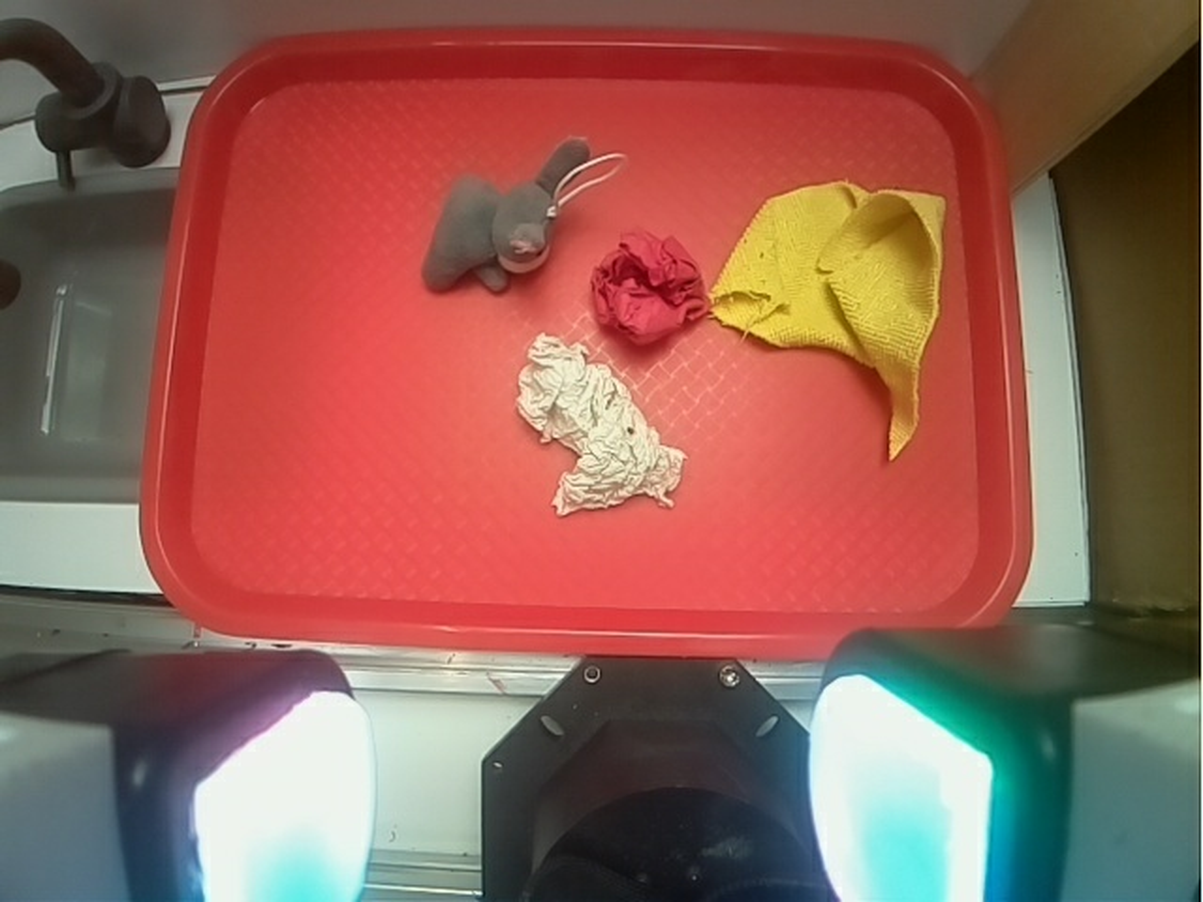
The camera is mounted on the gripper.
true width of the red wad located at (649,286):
5.0 cm.
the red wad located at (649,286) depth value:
27.1 cm.
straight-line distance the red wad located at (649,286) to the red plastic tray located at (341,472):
16.8 cm.
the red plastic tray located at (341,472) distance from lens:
29.6 cm.
